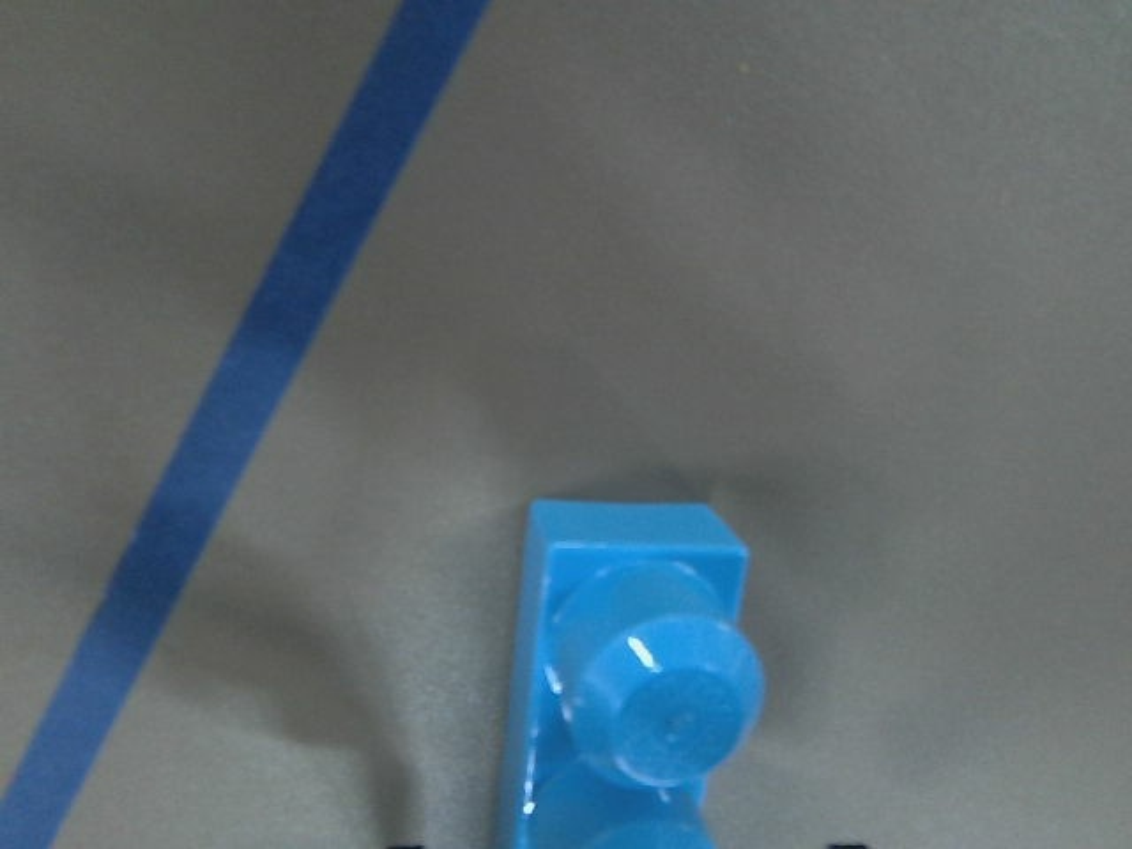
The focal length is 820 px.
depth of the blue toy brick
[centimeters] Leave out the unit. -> 10.8
